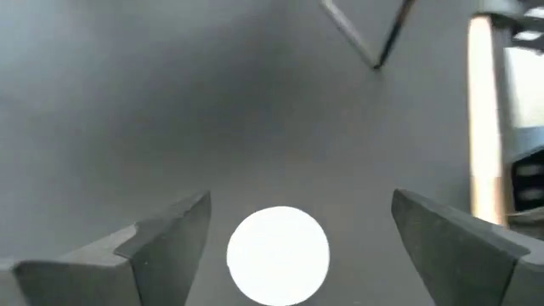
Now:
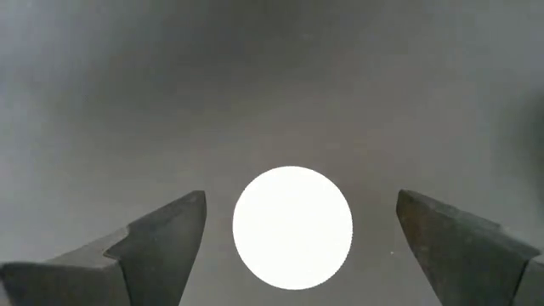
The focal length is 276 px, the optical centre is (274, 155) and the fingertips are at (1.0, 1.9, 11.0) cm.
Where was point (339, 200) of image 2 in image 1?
[319, 232]
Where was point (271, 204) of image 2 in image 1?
[263, 235]
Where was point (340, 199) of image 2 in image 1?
[319, 231]
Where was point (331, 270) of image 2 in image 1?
[310, 289]
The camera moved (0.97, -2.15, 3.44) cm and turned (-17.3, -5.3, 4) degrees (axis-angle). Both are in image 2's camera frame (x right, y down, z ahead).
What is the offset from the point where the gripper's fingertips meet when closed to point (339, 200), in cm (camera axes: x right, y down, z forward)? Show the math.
In image 1: (319, 232)
Lens distortion: small
With the camera's turn undone = (319, 232) rotated by (17.3, 5.3, -4) degrees = (346, 143)
Disparity in y = 143 - 200 = -57 px
Pixels from centre = 143 - 155 = -12 px
Depth = (focal length * move down - pixels from centre * move ahead) / disparity = (276 * (-2.15) - (-12) * 3.44) / (-57) = (-593.4 - (-41.28)) / (-57) = -552.12 / (-57) = 9.7 cm
Right of the camera = (x - centre x) * depth / focal length = (339 - 274) * 9.7 / 276 = 2.3 cm
Down from the camera = (y - centre y) * depth / focal length = (200 - 155) * 9.7 / 276 = 1.6 cm
Offset = (right, down, depth) - fingertips = (2.3, 1.6, 9.7) - (1.0, 1.9, 11.0) = (1.3, -0.3, -1.3) cm
Would closing now pinch that exact spot? yes
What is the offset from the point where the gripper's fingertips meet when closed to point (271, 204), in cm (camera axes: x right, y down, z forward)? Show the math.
In image 1: (263, 235)
Lens distortion: small
With the camera's turn undone = (263, 235) rotated by (17.3, 5.3, -4) degrees = (291, 149)
Disparity in y = 149 - 204 = -55 px
Pixels from centre = 149 - 155 = -6 px
Depth = (focal length * move down - pixels from centre * move ahead) / disparity = (276 * (-2.15) - (-6) * 3.44) / (-55) = (-593.4 - (-20.64)) / (-55) = -572.76 / (-55) = 10.4 cm
Right of the camera = (x - centre x) * depth / focal length = (271 - 274) * 10.4 / 276 = -0.1 cm
Down from the camera = (y - centre y) * depth / focal length = (204 - 155) * 10.4 / 276 = 1.8 cm
Offset = (right, down, depth) - fingertips = (-0.1, 1.8, 10.4) - (1.0, 1.9, 11.0) = (-1.1, -0.1, -0.6) cm
Would closing now pinch that exact spot? yes
